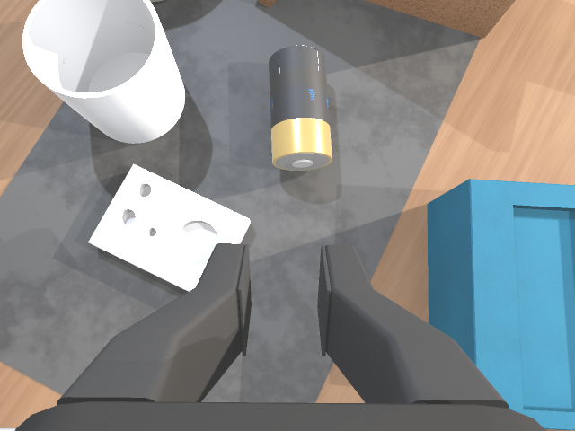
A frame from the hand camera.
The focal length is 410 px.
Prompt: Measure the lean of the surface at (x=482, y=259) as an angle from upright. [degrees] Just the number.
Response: 90

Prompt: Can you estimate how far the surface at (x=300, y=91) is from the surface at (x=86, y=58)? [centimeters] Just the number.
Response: 12.4

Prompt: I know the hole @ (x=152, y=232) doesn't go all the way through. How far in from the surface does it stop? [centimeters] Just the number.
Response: 0.6

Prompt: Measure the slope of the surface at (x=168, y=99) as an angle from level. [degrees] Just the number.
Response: 88

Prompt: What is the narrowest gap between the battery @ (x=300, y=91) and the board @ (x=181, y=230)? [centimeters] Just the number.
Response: 3.3

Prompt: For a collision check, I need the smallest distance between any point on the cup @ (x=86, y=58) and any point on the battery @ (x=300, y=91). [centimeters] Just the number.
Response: 5.1

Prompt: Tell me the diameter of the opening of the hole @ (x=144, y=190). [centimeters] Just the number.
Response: 0.8

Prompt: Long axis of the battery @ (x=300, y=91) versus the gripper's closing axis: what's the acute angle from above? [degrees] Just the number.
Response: 87

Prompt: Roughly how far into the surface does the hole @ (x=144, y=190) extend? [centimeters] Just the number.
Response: 0.6

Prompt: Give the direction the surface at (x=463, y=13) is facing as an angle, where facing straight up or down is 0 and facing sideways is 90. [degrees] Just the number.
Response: 90

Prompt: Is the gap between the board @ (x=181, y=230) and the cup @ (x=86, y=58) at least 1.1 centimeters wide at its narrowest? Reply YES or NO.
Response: YES

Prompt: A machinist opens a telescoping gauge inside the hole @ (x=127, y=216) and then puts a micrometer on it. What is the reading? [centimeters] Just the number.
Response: 0.8

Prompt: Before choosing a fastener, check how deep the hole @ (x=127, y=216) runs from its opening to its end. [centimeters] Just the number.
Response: 0.6

